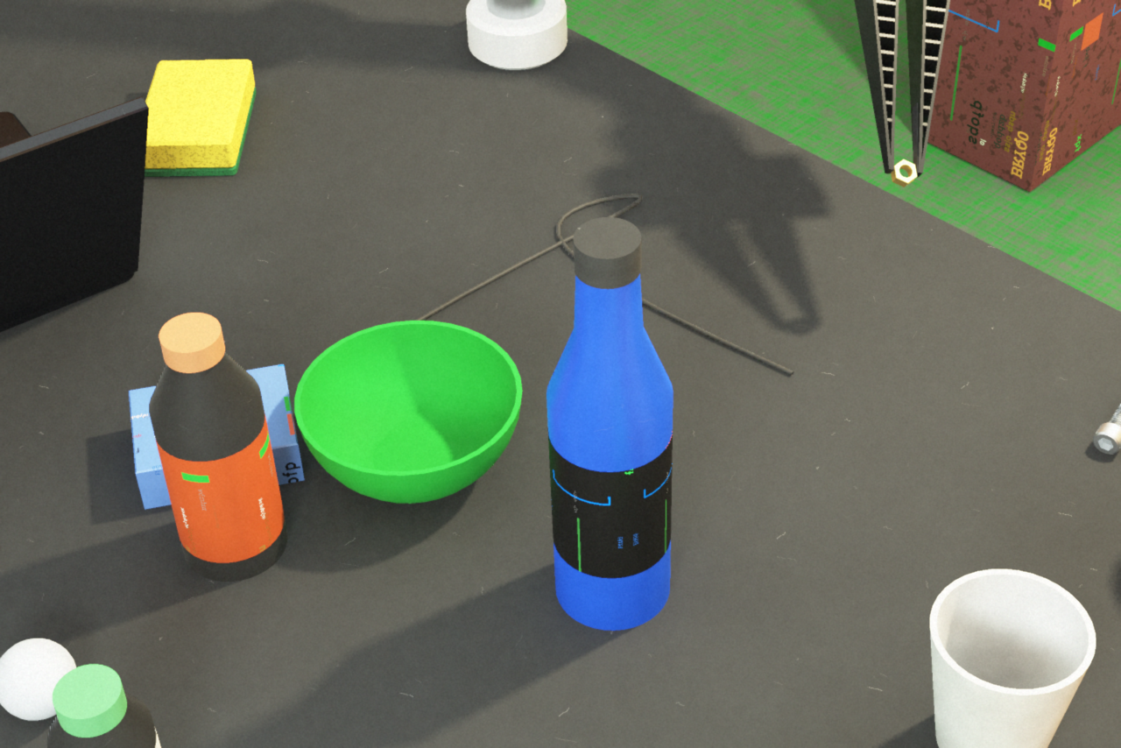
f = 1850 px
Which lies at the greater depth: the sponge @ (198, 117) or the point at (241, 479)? The sponge @ (198, 117), by depth.
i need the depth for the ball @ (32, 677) Maybe 892 millimeters.
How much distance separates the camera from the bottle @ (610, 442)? Roughly 859 millimeters.
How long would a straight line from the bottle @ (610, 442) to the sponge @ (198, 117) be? Straight line: 521 millimeters.
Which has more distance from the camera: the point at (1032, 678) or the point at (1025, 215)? The more distant is the point at (1025, 215).
